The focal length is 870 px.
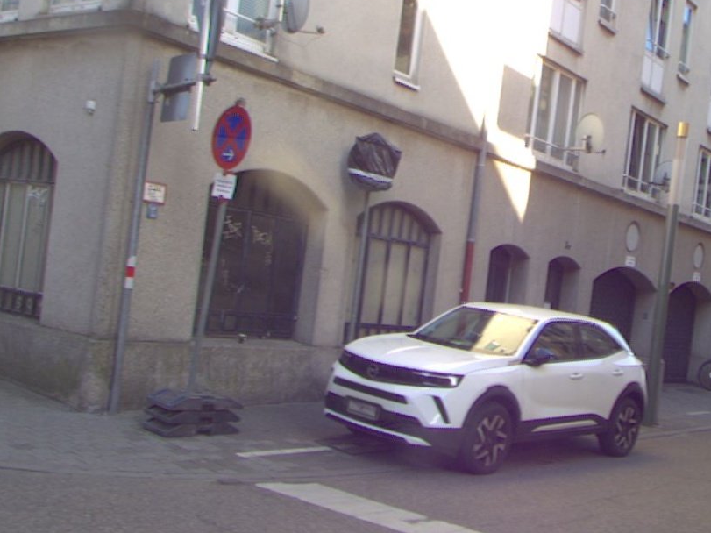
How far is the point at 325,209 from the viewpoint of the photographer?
10.6 meters

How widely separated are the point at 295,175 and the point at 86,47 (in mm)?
2448

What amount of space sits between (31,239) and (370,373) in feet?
14.0

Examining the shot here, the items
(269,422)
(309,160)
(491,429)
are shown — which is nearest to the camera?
(491,429)

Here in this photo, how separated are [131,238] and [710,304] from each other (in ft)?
50.6

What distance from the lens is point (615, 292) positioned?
671 inches

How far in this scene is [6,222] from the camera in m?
10.4

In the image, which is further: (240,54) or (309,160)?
(309,160)

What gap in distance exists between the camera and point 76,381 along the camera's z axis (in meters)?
8.74

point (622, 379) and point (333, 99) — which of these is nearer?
point (622, 379)

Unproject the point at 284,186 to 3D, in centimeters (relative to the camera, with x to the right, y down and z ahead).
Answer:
(-80, -91, 1054)

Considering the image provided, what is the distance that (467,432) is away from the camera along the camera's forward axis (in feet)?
25.2

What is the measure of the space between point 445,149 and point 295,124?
2687 mm

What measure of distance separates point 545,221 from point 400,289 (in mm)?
3409

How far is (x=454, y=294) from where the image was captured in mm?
12414

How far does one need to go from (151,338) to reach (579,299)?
852 cm

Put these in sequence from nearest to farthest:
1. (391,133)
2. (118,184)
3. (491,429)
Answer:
(491,429) → (118,184) → (391,133)

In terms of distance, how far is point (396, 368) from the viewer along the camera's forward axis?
25.8ft

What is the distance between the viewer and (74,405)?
28.7ft

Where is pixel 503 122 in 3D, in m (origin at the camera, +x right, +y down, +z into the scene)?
(2.25, -2.09, 12.96)

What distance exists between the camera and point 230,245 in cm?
1006

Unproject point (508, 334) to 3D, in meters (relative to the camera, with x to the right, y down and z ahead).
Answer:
(1.78, 0.76, 9.87)
